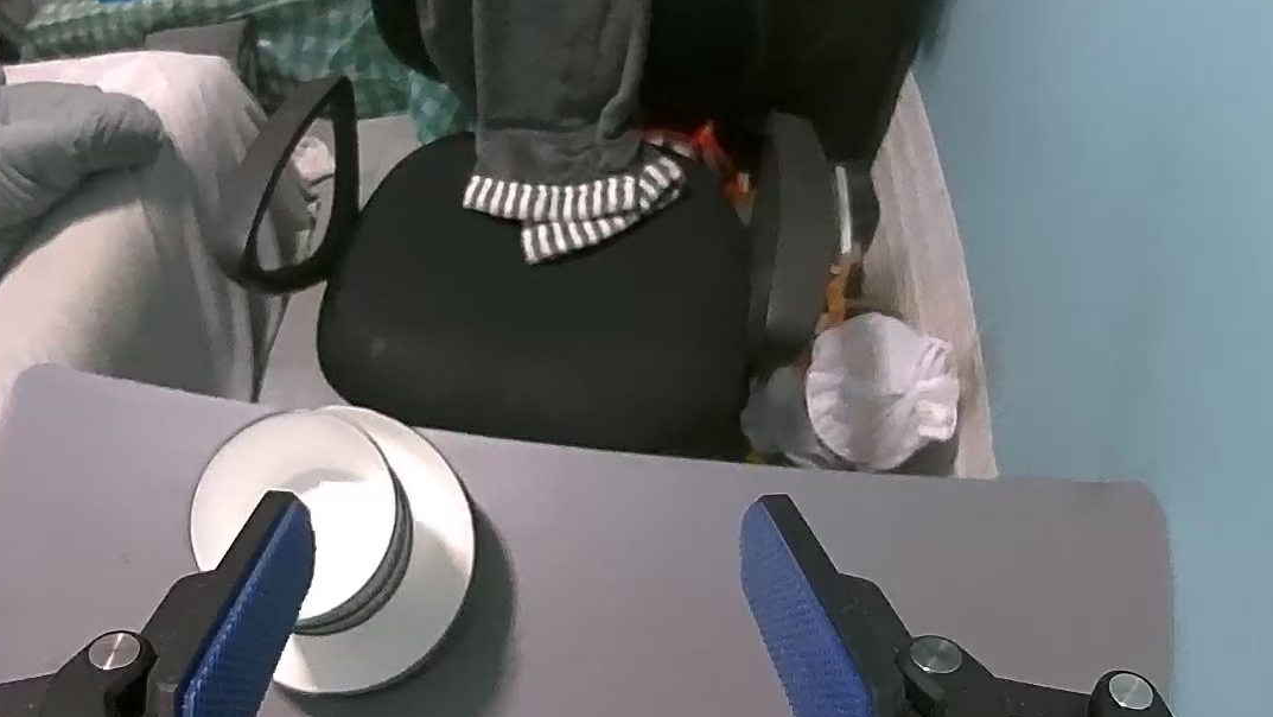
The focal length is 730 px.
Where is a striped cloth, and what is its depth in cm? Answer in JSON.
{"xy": [561, 219], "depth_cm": 81.5}
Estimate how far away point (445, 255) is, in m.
0.82
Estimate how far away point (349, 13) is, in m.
1.40
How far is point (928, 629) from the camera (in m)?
0.38
